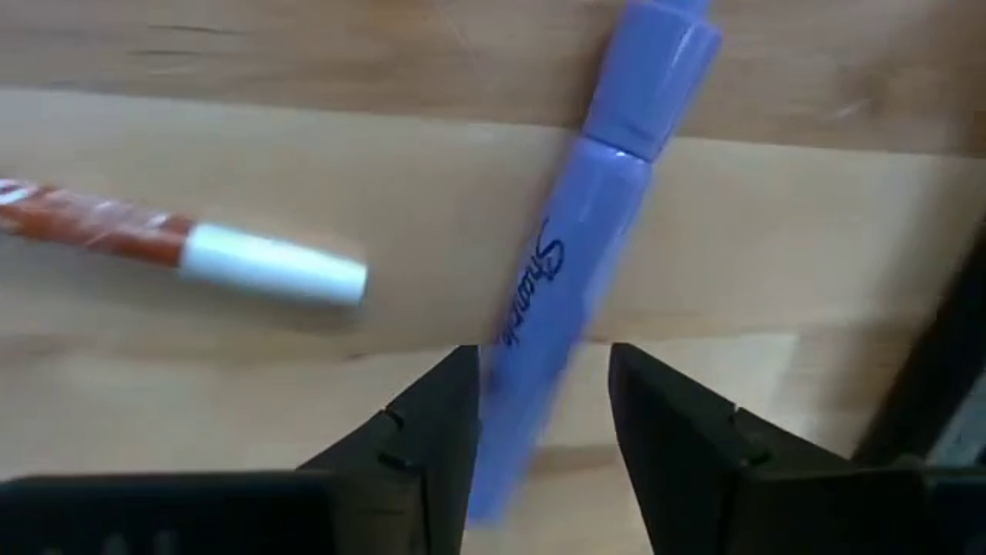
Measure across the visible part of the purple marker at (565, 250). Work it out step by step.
True span ≈ 1.9 cm
Edges: (535, 237), (614, 272)
Span in pixels = √((614 - 535)² + (272 - 237)²) = 86 px
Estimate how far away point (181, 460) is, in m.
0.116
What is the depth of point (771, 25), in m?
0.107
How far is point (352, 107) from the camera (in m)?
0.092
